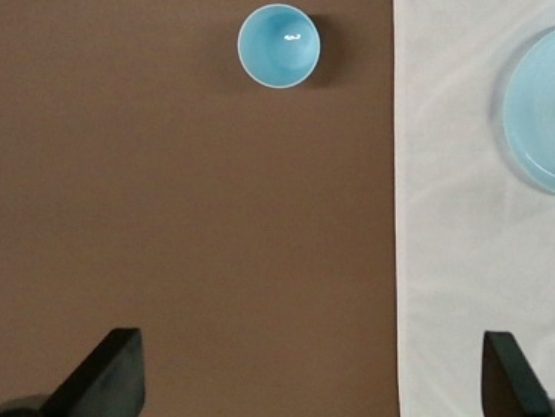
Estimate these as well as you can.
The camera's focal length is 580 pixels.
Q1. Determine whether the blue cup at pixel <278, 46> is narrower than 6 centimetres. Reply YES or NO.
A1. NO

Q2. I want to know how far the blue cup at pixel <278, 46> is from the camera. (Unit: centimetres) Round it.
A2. approx. 61 centimetres

